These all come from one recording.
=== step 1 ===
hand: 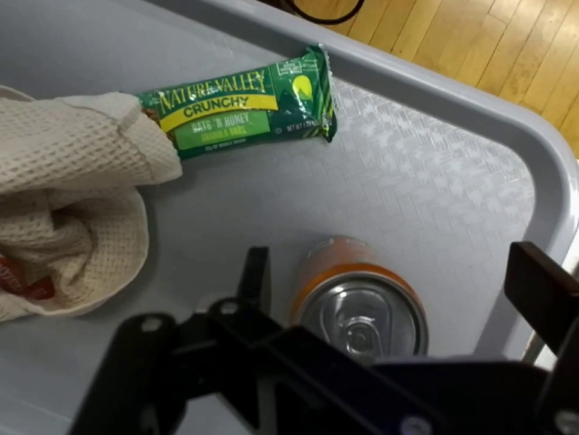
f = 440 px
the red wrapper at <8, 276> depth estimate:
21.9 centimeters
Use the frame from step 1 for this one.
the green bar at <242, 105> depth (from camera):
24.6 centimeters
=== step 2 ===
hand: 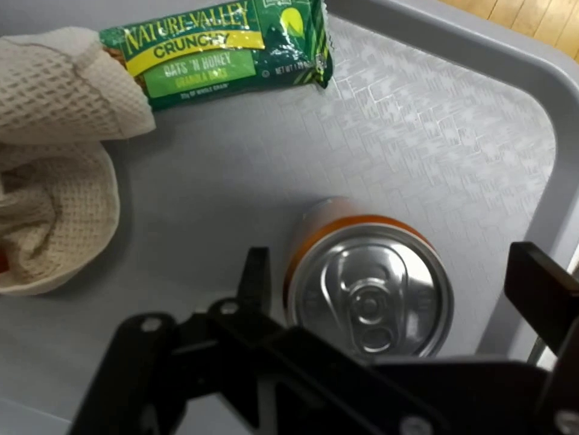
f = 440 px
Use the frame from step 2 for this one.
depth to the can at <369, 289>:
13.9 centimeters
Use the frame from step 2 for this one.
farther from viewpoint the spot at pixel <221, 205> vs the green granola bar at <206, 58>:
The spot at pixel <221, 205>
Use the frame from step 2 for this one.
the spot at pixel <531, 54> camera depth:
21.5 centimeters
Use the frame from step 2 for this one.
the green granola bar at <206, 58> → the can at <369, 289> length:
13.9 centimeters
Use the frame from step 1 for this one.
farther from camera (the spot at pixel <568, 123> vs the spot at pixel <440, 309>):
The spot at pixel <568, 123>
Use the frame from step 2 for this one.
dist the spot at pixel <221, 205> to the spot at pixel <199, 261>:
3.4 centimeters
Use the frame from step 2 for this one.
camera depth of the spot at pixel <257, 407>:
10.2 centimeters
